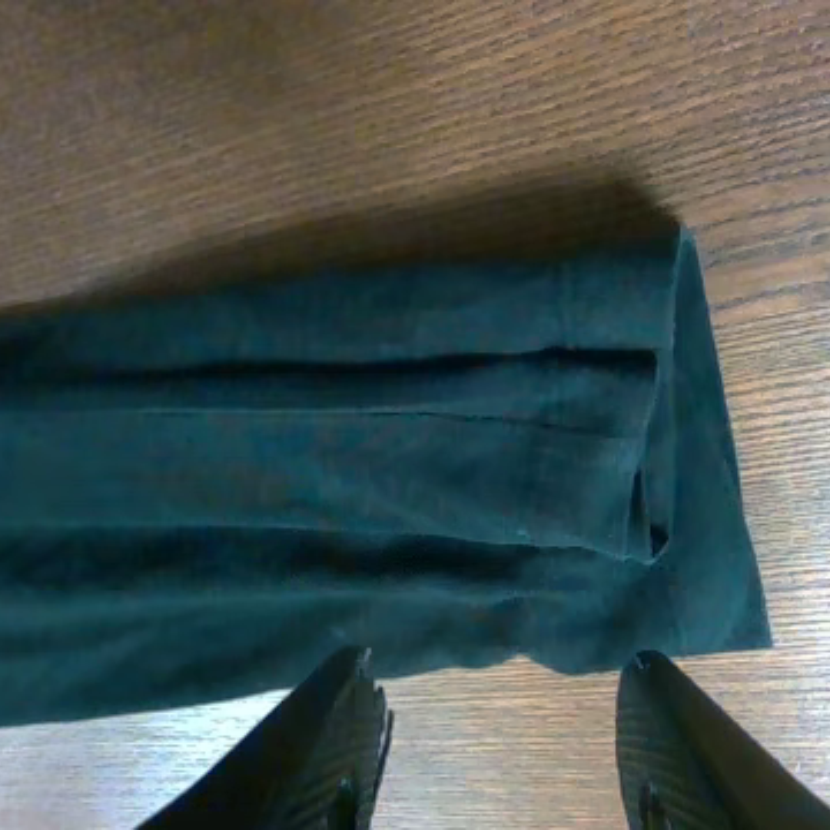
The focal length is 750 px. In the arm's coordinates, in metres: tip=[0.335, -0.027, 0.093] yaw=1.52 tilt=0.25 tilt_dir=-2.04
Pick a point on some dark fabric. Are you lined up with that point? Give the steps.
Dark fabric: pixel (121, 503)
Going straight down, the gripper lands at: (580, 448)
Offset right in the image ≈ -0.132 m
Offset up in the image ≈ -0.031 m
Image right, in the arm's axes = (cos(yaw), sin(yaw)) = (cos(1.52), sin(1.52)) = (0.051, 0.999)
Image up, in the arm's axes = (-sin(yaw), cos(yaw)) = (-0.999, 0.051)
Move = offset right × image right + offset up × image up = -0.132 × (0.051, 0.999) + (-0.031) × (-0.999, 0.051) = (0.024, -0.133) m
Target = tip + move = (0.335, -0.027) + (0.024, -0.133) = (0.359, -0.160) m
Distance to move = √(0.024² + (-0.133)²) = 0.135 m
Lined up (within 0.02 m)? 0.135 ≥ 0.02, so no
